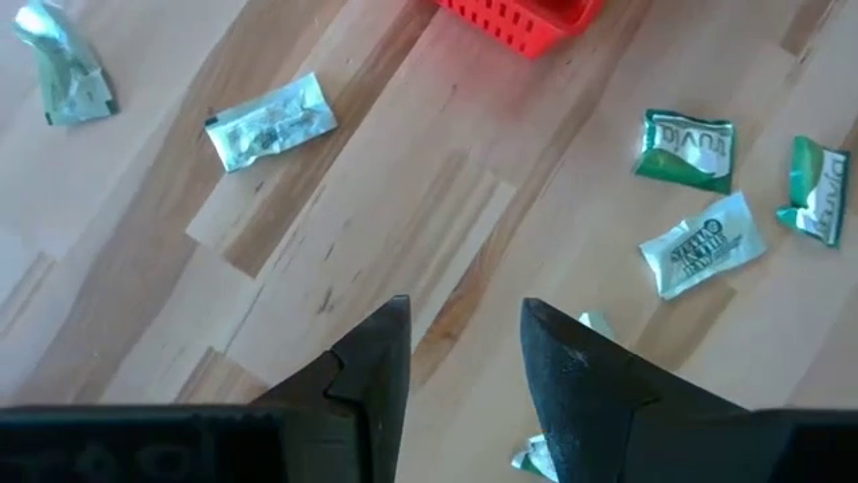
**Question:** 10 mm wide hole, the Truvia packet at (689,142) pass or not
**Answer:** no

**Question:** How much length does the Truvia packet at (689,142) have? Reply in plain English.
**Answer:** 49 mm.

